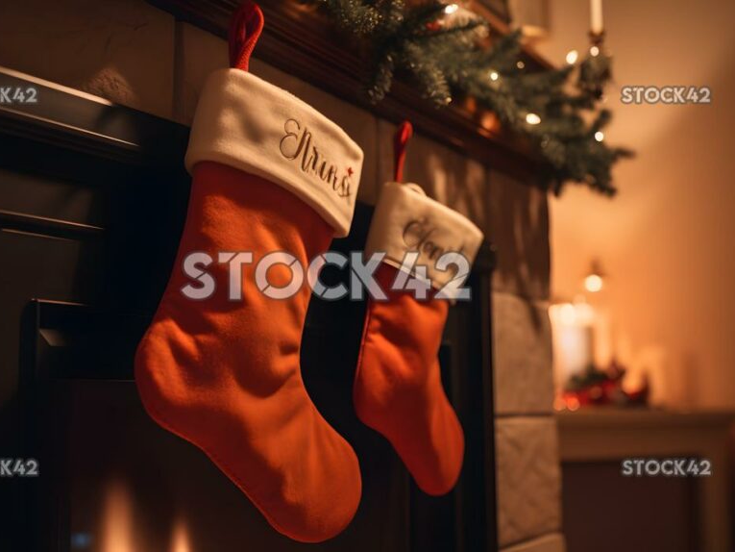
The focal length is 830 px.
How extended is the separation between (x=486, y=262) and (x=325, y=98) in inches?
18.5

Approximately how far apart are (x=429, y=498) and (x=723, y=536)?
54.9 inches

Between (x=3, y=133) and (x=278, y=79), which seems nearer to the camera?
(x=3, y=133)

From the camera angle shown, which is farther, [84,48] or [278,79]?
[278,79]

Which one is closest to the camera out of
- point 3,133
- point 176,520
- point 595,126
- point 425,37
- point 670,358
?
point 3,133

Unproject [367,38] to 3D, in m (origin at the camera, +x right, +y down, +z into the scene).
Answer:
(0.00, -0.33, 1.14)

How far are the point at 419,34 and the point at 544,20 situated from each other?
98 cm

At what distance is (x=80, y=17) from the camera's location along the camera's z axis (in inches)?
33.4

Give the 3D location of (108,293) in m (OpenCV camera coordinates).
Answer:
(-0.28, 0.02, 0.88)

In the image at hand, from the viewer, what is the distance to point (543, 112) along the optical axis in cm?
160

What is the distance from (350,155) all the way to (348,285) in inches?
9.3

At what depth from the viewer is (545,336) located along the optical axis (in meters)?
1.78

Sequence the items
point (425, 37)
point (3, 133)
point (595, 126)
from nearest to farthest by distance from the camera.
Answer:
1. point (3, 133)
2. point (425, 37)
3. point (595, 126)

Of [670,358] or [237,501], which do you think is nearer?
[237,501]

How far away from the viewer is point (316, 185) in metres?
0.97

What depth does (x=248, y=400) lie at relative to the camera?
863 mm

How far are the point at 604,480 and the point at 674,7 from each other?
1701 millimetres

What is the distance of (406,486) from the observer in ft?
4.35

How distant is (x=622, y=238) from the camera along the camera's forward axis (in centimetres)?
314

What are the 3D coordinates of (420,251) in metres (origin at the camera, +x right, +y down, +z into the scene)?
(0.08, -0.04, 1.22)

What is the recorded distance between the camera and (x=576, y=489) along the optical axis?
226cm

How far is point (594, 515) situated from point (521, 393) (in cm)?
80

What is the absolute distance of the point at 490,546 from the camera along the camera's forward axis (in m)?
1.46
